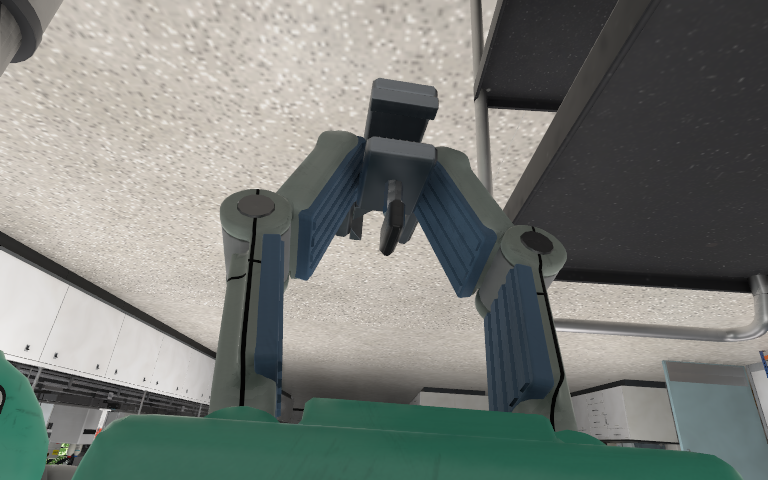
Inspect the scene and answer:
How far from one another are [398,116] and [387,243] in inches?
1.53

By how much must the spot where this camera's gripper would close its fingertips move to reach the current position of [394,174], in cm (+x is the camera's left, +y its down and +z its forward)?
(-0.1, -0.2, -1.6)

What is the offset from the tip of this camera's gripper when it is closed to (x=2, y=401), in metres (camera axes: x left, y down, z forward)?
(0.280, 0.133, 0.182)

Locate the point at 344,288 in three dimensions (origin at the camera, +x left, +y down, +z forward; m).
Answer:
(0.324, 0.397, 3.451)

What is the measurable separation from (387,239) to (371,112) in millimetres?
40

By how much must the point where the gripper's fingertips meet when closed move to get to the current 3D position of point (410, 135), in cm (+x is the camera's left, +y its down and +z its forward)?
(-0.6, -1.6, 0.2)

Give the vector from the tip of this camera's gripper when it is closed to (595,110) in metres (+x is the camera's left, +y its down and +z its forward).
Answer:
(-0.180, -0.096, 0.235)

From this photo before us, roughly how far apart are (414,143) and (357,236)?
6.5 cm

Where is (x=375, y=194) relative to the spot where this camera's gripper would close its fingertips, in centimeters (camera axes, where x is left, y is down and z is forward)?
(0.4, 0.2, -0.6)

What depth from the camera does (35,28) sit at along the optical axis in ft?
1.419

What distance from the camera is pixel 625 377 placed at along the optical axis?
642.7cm

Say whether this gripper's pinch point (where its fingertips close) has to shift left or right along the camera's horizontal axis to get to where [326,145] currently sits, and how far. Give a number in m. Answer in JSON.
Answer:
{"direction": "left", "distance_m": 0.017}

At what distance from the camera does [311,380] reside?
29.899ft

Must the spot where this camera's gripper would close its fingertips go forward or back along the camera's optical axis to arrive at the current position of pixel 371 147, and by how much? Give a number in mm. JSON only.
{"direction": "back", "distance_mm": 23}

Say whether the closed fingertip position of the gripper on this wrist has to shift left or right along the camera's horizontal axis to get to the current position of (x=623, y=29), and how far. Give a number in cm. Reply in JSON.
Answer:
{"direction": "right", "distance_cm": 15.7}

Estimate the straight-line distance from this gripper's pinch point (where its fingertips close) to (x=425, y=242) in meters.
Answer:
2.464

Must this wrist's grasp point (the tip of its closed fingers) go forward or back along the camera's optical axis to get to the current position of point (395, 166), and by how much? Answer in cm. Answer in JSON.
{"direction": "back", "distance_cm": 1.9}

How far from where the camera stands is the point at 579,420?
7756mm

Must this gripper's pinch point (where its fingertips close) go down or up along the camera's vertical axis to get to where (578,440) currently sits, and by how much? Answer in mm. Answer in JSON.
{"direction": "down", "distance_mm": 45}

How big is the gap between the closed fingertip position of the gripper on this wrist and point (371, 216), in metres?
2.199
